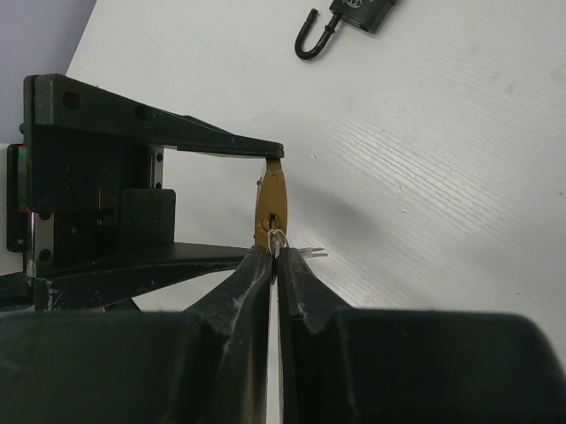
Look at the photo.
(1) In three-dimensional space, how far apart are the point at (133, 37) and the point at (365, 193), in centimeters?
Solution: 44.0
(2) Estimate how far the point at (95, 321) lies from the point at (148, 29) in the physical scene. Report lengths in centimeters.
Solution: 58.6
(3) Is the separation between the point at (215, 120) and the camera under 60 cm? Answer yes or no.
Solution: yes
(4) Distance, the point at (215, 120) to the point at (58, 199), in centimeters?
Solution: 29.7
